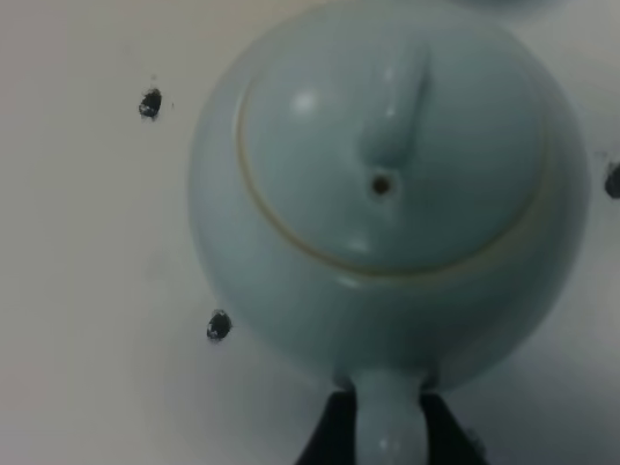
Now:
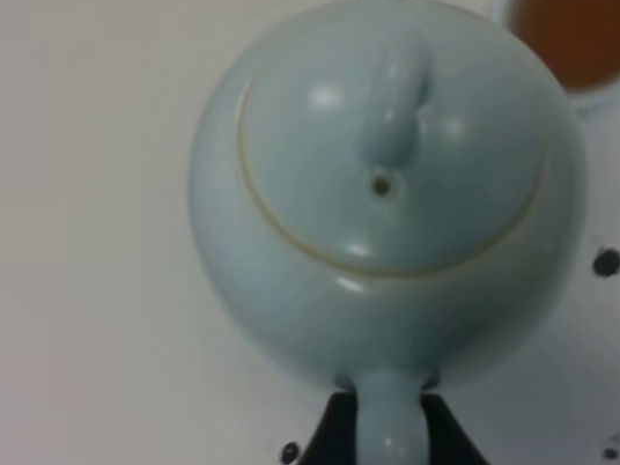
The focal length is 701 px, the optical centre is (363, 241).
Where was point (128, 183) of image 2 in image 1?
[19, 213]
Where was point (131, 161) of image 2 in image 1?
[18, 186]
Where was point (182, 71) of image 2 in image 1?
[59, 62]
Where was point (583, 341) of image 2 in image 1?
[615, 289]
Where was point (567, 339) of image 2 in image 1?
[594, 290]
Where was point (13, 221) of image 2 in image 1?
out of view
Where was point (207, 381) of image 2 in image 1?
[155, 439]
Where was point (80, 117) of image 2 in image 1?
out of view
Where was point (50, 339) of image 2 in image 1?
out of view
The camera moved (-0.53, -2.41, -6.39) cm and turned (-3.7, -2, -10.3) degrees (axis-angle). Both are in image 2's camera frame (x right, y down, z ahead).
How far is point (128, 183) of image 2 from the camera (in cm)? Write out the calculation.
Match in image 1: (19, 213)
Lens distortion: small
With the camera's turn undone = (19, 213) rotated by (3.7, 2, 10.3) degrees = (61, 110)
Parallax in y = 110 - 183 = -73 px
Pixels from centre = 110 - 241 = -131 px
Depth = (focal length * move down - pixels from centre * move ahead) / parallax = (701 * (-2.41) - (-131) * (-6.39)) / (-73) = (-1689.41 - 837.09) / (-73) = -2526.5 / (-73) = 34.6 cm
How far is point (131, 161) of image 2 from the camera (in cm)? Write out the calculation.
Match in image 1: (18, 186)
Lens distortion: small
With the camera's turn undone = (18, 186) rotated by (3.7, 2, 10.3) degrees = (64, 83)
Parallax in y = 83 - 161 = -78 px
Pixels from centre = 83 - 241 = -158 px
Depth = (focal length * move down - pixels from centre * move ahead) / parallax = (701 * (-2.41) - (-158) * (-6.39)) / (-78) = (-1689.41 - 1009.62) / (-78) = -2699.03 / (-78) = 34.6 cm
